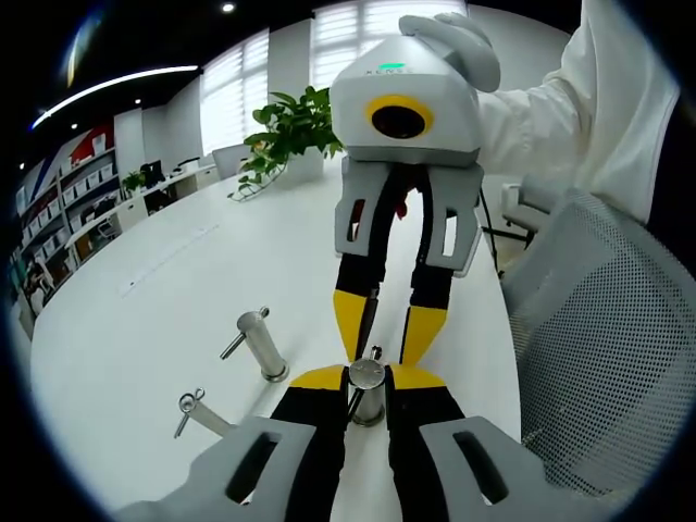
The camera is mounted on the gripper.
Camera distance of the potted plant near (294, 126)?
61.8 centimeters
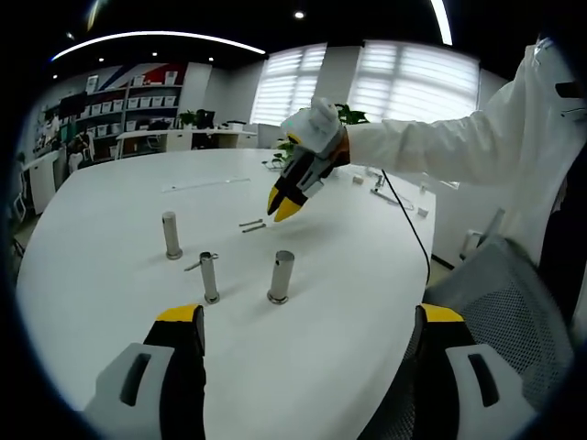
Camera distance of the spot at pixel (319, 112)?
21.8 centimeters
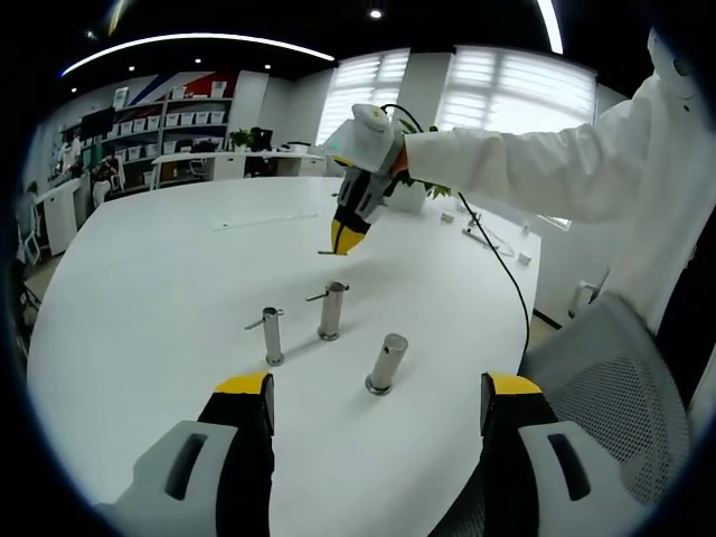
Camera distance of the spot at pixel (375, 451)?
15.2 centimeters
